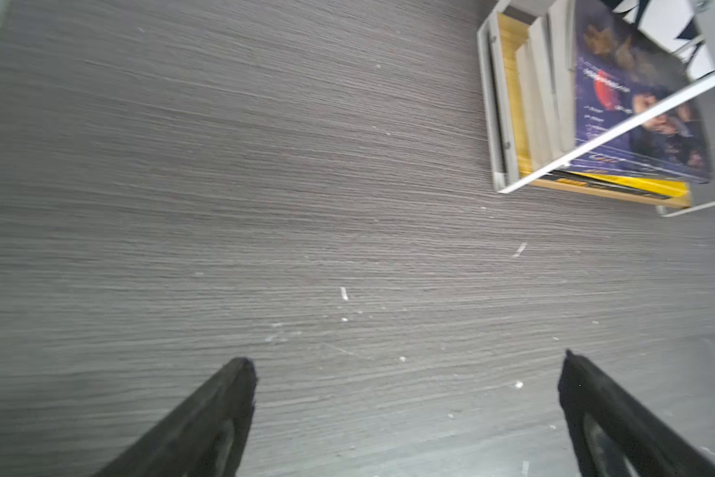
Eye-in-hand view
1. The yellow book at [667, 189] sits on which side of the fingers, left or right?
Right
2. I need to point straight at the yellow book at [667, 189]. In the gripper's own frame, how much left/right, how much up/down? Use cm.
Right by 30.3cm, then down by 7.1cm
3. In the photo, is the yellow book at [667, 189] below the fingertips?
No
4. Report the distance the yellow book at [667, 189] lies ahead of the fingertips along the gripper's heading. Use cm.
26.8cm
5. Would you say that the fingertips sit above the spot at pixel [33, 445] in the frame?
Yes
